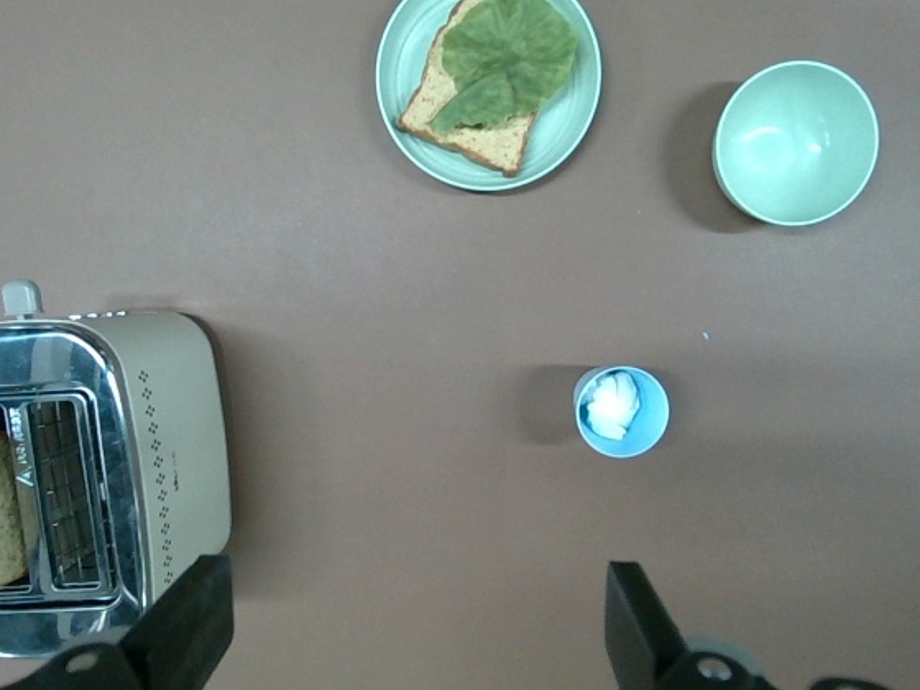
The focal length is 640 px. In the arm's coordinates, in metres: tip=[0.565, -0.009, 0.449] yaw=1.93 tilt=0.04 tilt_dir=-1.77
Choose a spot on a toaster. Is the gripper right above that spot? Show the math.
Toaster: pixel (102, 398)
Going straight down, the gripper lands at: (465, 388)
Error right in the picture ≈ -0.250 m
Error up in the picture ≈ 0.017 m
Picture right, in the arm's axes = (cos(yaw), sin(yaw)) = (cos(1.93), sin(1.93)) = (-0.352, 0.936)
Picture up, in the arm's axes = (-sin(yaw), cos(yaw)) = (-0.936, -0.352)
Move = error right × picture right + error up × picture up = -0.250 × (-0.352, 0.936) + 0.017 × (-0.936, -0.352) = (0.072, -0.240) m
New position = tip + move = (0.565, -0.009) + (0.072, -0.240) = (0.637, -0.249) m
Distance to move = √(0.072² + (-0.240)²) = 0.251 m
Lined up (within 0.02 m)? 0.251 ≥ 0.02, so no
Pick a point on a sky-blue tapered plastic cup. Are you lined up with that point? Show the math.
Sky-blue tapered plastic cup: pixel (646, 429)
Going straight down, the gripper lands at: (465, 388)
Error right in the picture ≈ 0.158 m
Error up in the picture ≈ -0.032 m
Picture right, in the arm's axes = (cos(yaw), sin(yaw)) = (cos(1.93), sin(1.93)) = (-0.352, 0.936)
Picture up, in the arm's axes = (-sin(yaw), cos(yaw)) = (-0.936, -0.352)
Move = error right × picture right + error up × picture up = 0.158 × (-0.352, 0.936) + (-0.032) × (-0.936, -0.352) = (-0.026, 0.159) m
New position = tip + move = (0.565, -0.009) + (-0.026, 0.159) = (0.539, 0.150) m
Distance to move = √((-0.026)² + 0.159²) = 0.161 m
Lined up (within 0.02 m)? 0.161 ≥ 0.02, so no
